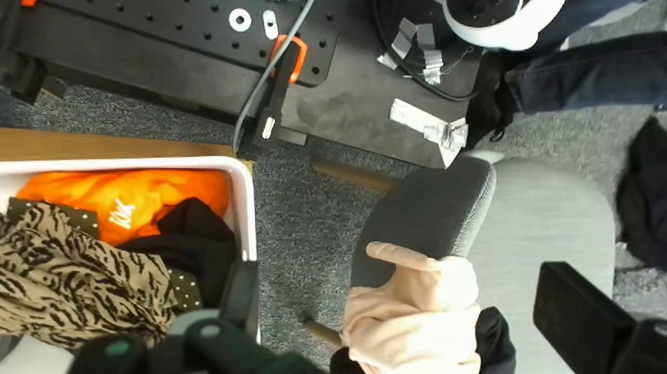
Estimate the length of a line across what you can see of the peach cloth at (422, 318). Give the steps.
Physical size ≈ 14.5 cm
Opposite edges: (344, 316), (477, 320)
Apparent size = √((477 − 344)² + (320 − 316)²) = 133 px
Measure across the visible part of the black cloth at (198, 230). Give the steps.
Physical size ≈ 7.2 cm
Opposite edges: (174, 267), (212, 211)
Apparent size = √((212 − 174)² + (267 − 211)²) = 68 px
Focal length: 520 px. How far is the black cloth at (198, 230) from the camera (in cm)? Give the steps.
Distance from the camera = focal length × physical size ÷ apparent size = 520 × 7.2 ÷ 68 = 55.1 cm
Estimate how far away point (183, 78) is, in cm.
46.6
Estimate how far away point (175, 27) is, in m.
0.45
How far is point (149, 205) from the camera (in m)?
0.56
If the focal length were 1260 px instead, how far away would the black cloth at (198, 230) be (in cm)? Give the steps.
Distance from the camera = focal length × physical size ÷ apparent size = 1260 × 7.2 ÷ 68 = 133.4 cm
